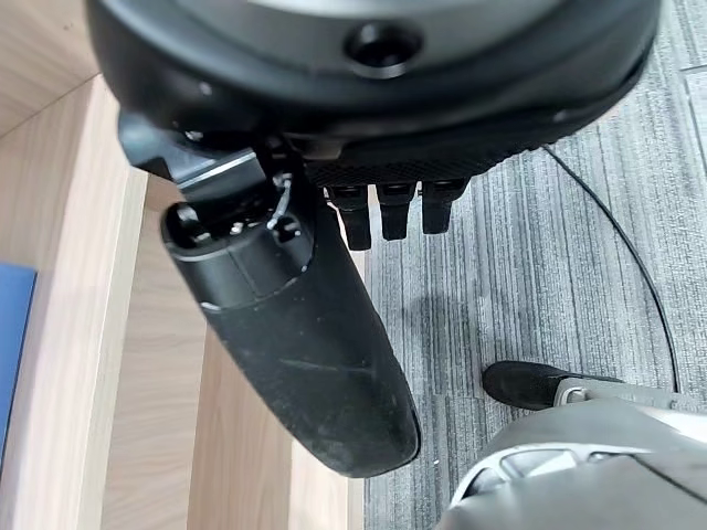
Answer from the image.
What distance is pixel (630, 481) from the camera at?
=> Depth: 10.5cm.
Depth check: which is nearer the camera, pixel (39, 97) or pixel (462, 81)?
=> Should be pixel (462, 81).
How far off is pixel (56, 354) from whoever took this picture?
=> About 26.7cm from the camera.
